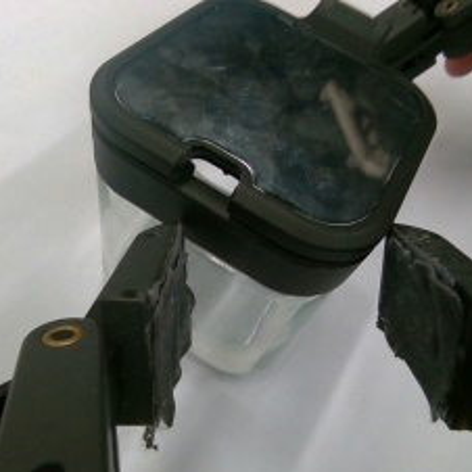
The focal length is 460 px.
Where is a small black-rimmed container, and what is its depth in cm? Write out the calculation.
Pixel: (234, 97)
Endpoints: (136, 47), (356, 267)
Apparent span = sqrt((356 - 136)^2 + (267 - 47)^2) = 311 px
Physical span: about 7.8 cm
Depth = focal length * physical span / apparent span = 460 * 7.8 / 311 = 11.5 cm
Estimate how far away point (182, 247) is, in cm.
9.2
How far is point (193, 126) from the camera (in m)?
0.106
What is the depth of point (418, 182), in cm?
23.7
